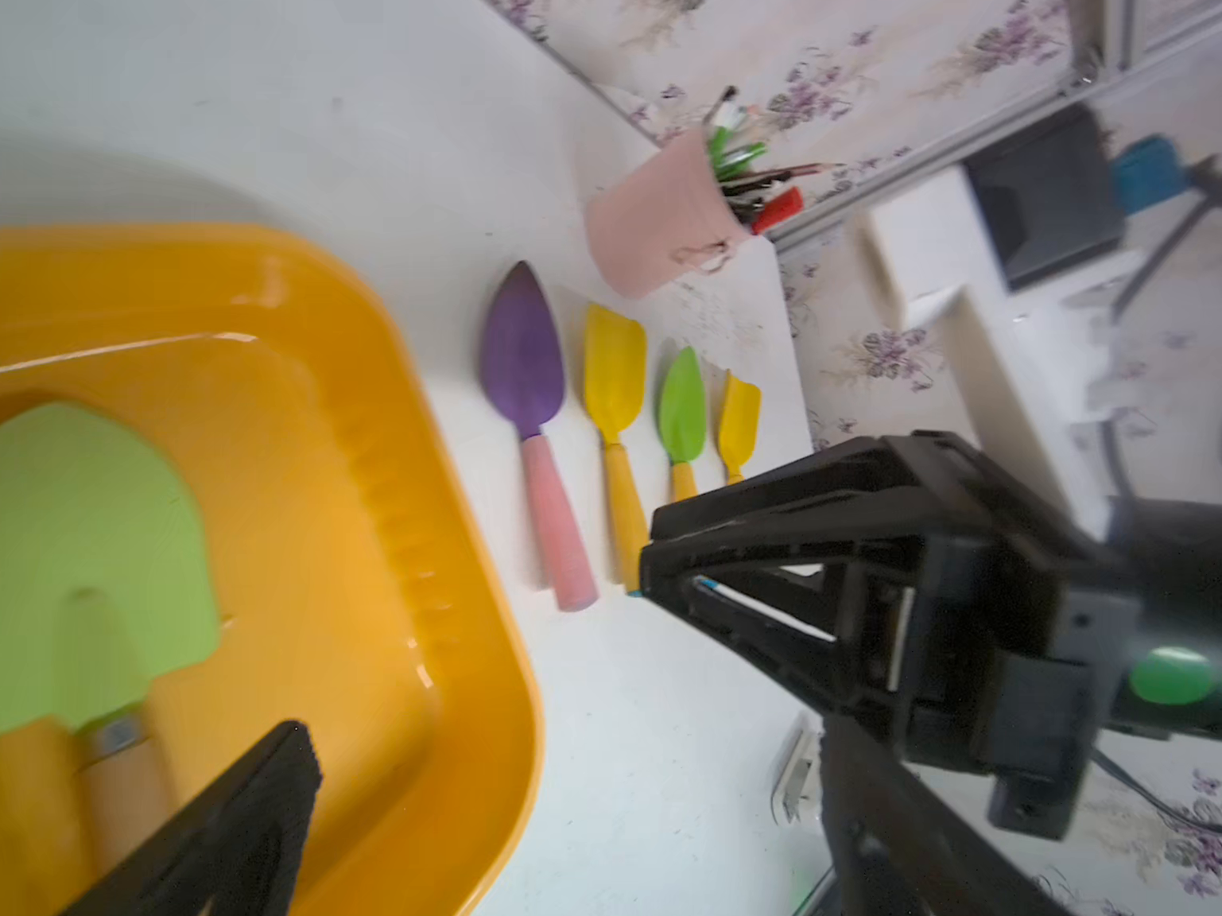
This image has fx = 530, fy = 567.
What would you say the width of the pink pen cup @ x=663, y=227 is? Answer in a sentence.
From the image, the width of the pink pen cup @ x=663, y=227 is estimated at 11.5 centimeters.
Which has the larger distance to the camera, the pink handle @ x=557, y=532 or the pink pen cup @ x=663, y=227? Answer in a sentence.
Of the two, the pink handle @ x=557, y=532 and the pink pen cup @ x=663, y=227, the farther is the pink pen cup.
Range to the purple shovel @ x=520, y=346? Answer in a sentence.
The camera sees the purple shovel @ x=520, y=346 at a depth of 35.8 centimeters.
